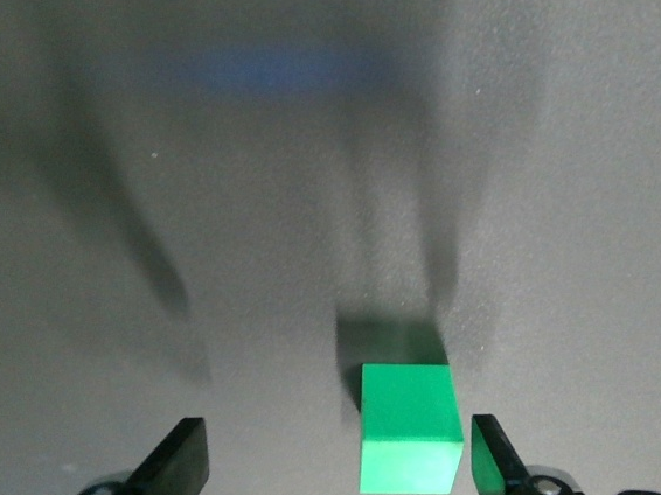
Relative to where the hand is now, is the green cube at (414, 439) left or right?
Right
